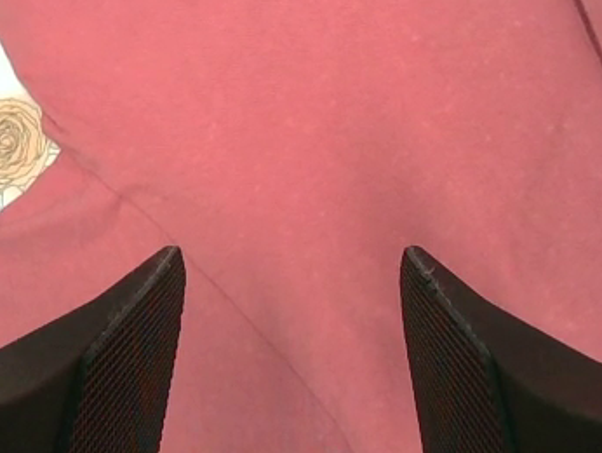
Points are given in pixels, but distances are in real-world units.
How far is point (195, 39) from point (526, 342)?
0.215m

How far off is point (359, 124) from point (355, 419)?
4.30 inches

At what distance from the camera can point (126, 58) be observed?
0.280 m

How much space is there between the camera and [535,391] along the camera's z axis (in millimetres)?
75

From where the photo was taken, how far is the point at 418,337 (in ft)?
0.420

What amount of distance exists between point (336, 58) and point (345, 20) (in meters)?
0.015

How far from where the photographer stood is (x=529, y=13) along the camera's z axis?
24.6cm

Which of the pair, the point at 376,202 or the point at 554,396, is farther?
the point at 376,202

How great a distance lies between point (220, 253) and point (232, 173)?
0.104ft

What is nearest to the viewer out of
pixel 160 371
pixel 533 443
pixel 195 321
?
pixel 533 443

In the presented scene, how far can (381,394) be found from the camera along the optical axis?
0.256 metres

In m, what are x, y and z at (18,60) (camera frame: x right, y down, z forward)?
(-0.123, -0.072, 0.292)

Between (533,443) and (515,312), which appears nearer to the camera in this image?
(533,443)

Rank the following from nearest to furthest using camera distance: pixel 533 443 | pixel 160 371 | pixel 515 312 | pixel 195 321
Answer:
pixel 533 443 → pixel 160 371 → pixel 515 312 → pixel 195 321

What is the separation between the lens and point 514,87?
0.810ft

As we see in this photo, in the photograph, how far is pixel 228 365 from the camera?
0.267 metres

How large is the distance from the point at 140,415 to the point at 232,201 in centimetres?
16.5

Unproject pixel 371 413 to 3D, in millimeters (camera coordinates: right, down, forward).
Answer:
(26, 68, 256)

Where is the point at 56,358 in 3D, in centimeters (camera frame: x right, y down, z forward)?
(-3.1, 1.6, 8.7)

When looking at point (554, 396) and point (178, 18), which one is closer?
point (554, 396)

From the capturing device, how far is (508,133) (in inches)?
9.72

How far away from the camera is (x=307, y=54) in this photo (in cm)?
26.4

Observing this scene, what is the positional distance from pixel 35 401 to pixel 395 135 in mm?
202
